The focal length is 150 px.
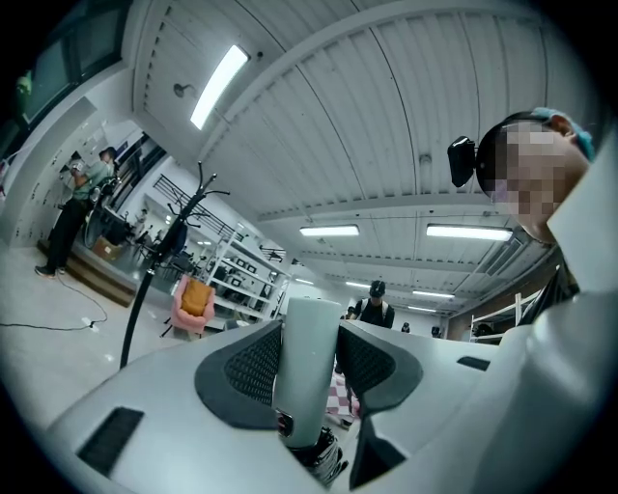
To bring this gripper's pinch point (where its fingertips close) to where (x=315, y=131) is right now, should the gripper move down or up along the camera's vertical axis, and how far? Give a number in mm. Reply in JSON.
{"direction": "up", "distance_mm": 1350}

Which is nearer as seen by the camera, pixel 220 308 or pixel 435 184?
pixel 435 184

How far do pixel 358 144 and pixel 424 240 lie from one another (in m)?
1.994

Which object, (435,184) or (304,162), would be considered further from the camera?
(304,162)

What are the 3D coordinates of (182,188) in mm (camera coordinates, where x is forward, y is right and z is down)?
(5442, -6030, -2847)

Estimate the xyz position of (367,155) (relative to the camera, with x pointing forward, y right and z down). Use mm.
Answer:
(1421, 660, -1038)

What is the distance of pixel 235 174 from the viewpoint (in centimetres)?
246.2

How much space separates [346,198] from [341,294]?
392.6 cm

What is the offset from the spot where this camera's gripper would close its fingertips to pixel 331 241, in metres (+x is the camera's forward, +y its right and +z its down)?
(3.402, 0.549, -0.201)

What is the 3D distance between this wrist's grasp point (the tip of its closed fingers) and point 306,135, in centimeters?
190.8

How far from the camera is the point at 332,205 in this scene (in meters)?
2.338

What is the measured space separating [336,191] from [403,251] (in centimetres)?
190.9

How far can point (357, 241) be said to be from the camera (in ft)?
10.062

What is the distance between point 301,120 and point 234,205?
2.524m

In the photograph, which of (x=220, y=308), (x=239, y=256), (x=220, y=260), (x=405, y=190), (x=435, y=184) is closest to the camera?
(x=435, y=184)

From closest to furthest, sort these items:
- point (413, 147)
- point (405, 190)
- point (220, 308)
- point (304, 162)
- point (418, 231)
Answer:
1. point (413, 147)
2. point (405, 190)
3. point (304, 162)
4. point (418, 231)
5. point (220, 308)

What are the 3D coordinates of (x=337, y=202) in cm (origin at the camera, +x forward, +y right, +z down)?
(227.6, 46.4, -74.0)

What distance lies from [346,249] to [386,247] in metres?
1.016

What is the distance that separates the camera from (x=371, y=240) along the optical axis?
9.375 feet

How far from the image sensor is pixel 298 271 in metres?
5.049

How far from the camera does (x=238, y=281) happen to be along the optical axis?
2.902 meters

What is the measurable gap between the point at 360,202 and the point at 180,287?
117.42 inches

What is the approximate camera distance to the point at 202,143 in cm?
187.4

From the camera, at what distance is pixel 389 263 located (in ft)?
10.421

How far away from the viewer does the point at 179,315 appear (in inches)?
55.86

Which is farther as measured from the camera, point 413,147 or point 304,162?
point 304,162

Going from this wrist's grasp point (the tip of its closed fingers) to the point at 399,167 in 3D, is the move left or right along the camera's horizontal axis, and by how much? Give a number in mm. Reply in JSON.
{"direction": "right", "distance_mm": 1018}
